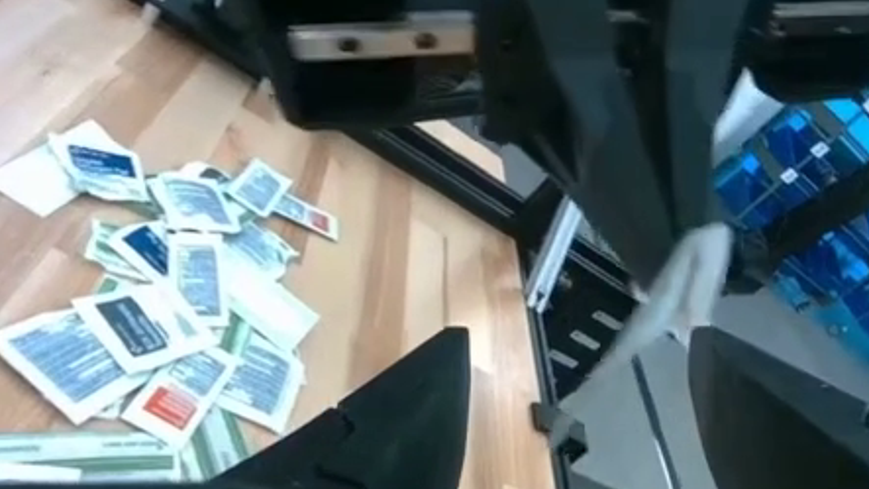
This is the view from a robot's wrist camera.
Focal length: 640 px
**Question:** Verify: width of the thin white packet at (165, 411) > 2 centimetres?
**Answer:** yes

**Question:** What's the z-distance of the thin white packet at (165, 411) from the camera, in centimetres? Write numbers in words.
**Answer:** thirty-one centimetres

